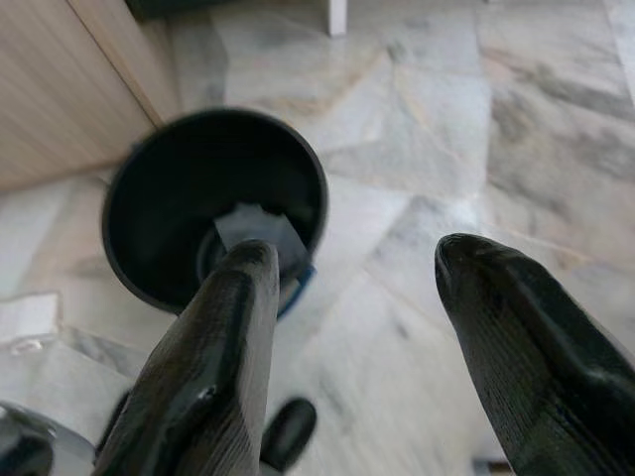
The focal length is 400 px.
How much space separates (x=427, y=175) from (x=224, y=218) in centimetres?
41.4

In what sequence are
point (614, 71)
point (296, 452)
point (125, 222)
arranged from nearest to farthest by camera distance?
point (125, 222), point (296, 452), point (614, 71)

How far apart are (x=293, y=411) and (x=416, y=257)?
349 mm

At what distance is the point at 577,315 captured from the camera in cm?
6.0

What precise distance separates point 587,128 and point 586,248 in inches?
10.70

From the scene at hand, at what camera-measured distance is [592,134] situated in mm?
835

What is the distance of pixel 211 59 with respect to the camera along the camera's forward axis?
3.045 feet

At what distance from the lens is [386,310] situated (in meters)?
0.723

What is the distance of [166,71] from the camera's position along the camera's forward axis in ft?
2.667

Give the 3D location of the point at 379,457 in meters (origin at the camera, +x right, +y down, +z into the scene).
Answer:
(0.108, 0.364, 0.644)

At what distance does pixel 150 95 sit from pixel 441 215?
1.852 feet

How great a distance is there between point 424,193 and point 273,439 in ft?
1.717

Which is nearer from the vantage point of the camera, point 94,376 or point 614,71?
point 94,376

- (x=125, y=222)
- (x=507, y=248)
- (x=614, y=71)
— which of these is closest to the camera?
(x=507, y=248)

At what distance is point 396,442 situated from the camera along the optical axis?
2.133 ft

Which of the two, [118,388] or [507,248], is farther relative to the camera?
[118,388]

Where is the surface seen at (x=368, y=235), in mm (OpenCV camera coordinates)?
(107, 6, 774)

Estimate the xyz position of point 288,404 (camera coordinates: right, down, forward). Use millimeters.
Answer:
(-41, 288, 673)

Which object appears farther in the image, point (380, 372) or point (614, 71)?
point (614, 71)

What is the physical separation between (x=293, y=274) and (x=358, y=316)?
10.75 inches

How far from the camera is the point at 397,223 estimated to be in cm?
78.1

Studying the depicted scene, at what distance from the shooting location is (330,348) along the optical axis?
27.71 inches

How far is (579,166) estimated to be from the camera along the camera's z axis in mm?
813
